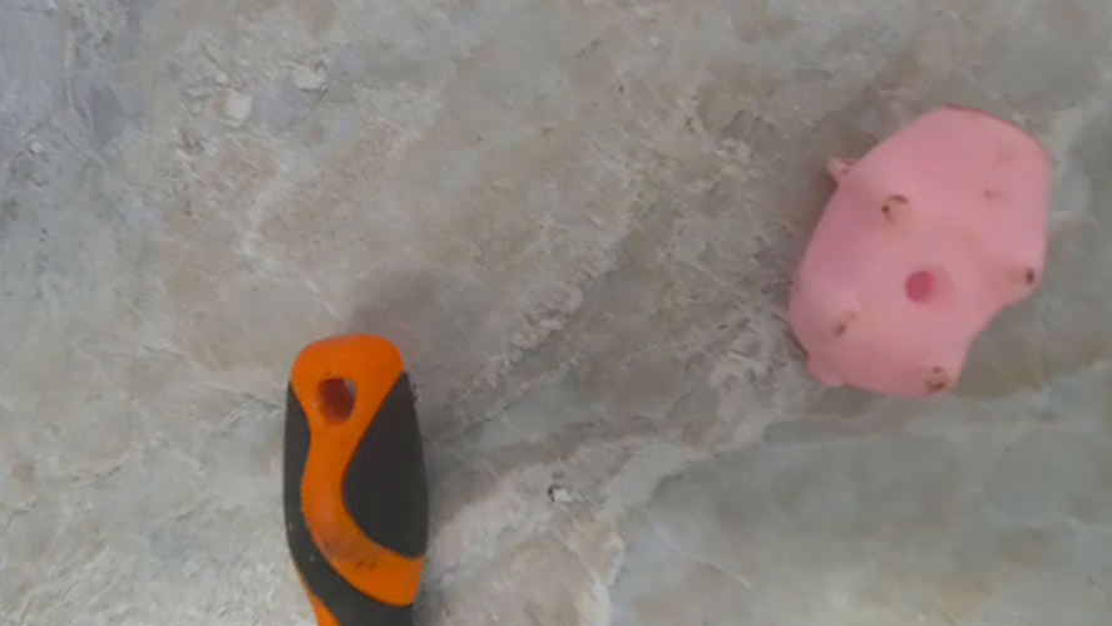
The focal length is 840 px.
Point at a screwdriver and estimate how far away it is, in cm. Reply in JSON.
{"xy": [355, 457], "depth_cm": 14.4}
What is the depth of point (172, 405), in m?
0.173
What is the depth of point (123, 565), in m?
0.173
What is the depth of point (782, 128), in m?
0.161
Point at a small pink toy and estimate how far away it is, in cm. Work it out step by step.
Location: (924, 254)
Endpoints: (883, 392), (968, 110)
Span in pixels = √((968 - 883)² + (392 - 110)²) = 295 px
Actual span ≈ 4.4 cm
Depth = focal length · actual span / span in pixels = 840 · 4.4 / 295 = 12.5 cm
